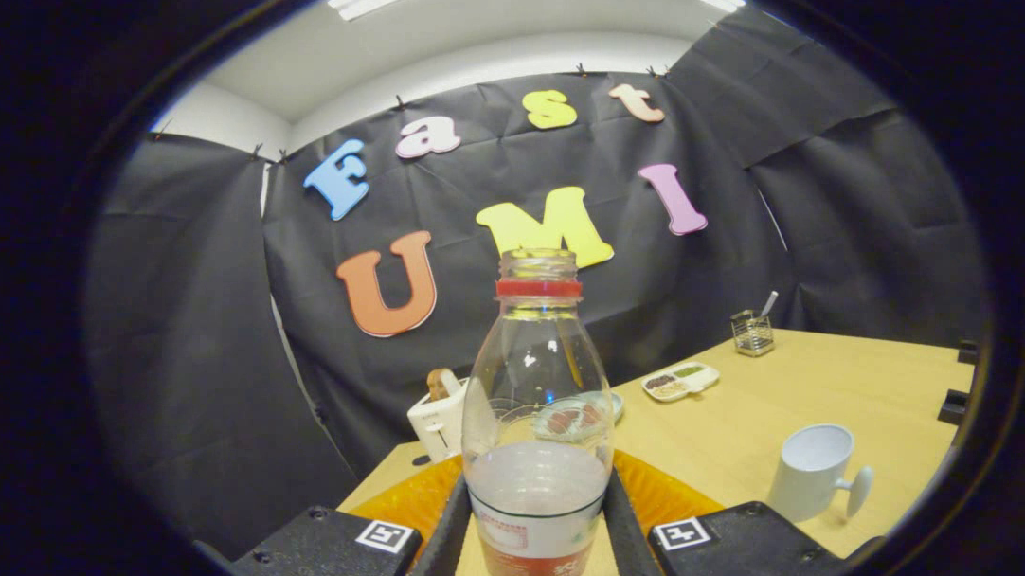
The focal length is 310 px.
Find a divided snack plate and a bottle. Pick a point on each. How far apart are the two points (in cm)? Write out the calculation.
Divided snack plate: at (692, 375), depth ≈ 61.4 cm
Bottle: at (536, 406), depth ≈ 9.7 cm
Offset in the image plane ≈ 35.0 cm
Depth offset = 61.4 − 9.7 = 51.7 cm
Distance = √(offset in the image plane² + depth offset²) = √(35.0² + 51.7²) = 62.4 cm
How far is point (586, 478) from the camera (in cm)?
9.8
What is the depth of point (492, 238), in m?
0.835
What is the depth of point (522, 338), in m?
0.102
